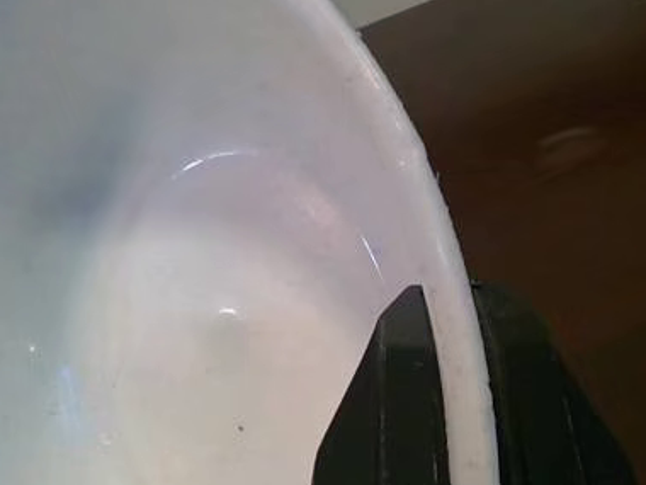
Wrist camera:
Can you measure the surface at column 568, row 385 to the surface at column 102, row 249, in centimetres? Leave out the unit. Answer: 11.1
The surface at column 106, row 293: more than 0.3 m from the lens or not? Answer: No.
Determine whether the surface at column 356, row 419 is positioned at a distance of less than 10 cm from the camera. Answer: Yes.
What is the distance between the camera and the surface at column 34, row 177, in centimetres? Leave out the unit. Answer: 14.8
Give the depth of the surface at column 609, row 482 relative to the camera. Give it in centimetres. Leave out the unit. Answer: 6.5
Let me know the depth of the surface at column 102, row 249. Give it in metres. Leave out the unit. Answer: 0.154
